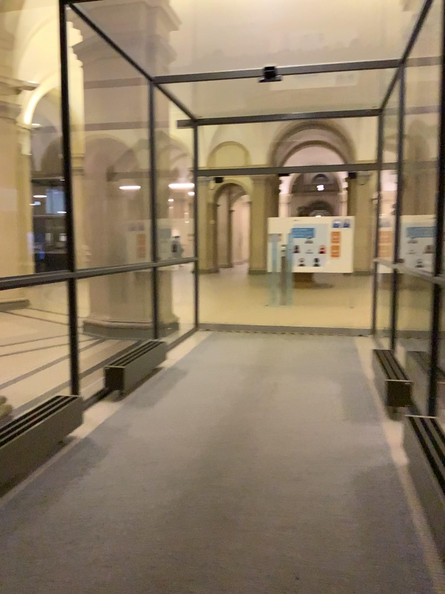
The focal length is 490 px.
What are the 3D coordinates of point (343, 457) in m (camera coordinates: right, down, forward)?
(0.78, 1.06, 3.16)

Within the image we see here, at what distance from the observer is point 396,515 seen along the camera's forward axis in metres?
2.49

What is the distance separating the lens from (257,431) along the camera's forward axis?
3.59 meters

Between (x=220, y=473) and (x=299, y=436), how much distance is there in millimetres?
789

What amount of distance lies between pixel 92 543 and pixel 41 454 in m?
0.94

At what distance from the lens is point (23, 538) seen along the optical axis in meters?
2.30

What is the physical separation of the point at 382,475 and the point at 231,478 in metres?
0.88

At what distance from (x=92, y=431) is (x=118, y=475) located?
2.43 ft

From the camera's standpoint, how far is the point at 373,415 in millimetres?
3854

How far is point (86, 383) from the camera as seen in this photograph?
15.2ft

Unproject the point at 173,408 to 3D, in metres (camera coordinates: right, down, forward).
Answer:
(-0.40, 0.98, 4.11)

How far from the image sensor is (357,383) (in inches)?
184

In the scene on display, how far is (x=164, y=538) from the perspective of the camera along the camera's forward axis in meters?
2.30

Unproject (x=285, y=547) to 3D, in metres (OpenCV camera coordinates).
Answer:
(0.29, 1.16, 2.23)

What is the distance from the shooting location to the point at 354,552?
2205mm

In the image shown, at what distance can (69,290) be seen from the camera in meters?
3.82
